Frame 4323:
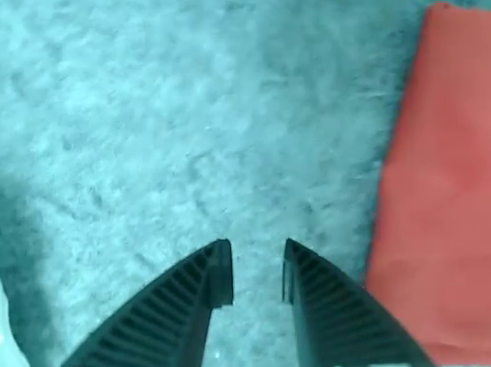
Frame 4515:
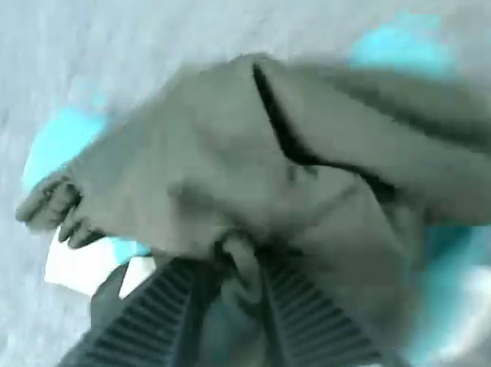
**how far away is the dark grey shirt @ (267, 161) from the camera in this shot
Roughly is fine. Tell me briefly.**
12 centimeters or so.

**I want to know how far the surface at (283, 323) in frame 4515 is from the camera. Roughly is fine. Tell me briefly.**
Maybe 10 centimeters.

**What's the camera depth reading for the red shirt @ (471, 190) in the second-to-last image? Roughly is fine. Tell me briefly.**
That's 18 centimeters.

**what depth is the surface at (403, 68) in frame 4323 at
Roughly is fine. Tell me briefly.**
About 17 centimeters.

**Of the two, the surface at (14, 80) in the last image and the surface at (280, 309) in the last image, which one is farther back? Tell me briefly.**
I'd go with the surface at (14, 80) in the last image.

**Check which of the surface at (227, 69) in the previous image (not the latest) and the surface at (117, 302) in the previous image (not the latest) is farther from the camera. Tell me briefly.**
the surface at (117, 302) in the previous image (not the latest)

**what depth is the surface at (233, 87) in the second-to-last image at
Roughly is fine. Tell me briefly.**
The surface at (233, 87) in the second-to-last image sits about 18 centimeters away.

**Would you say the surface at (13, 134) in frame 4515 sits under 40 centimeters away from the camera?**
yes

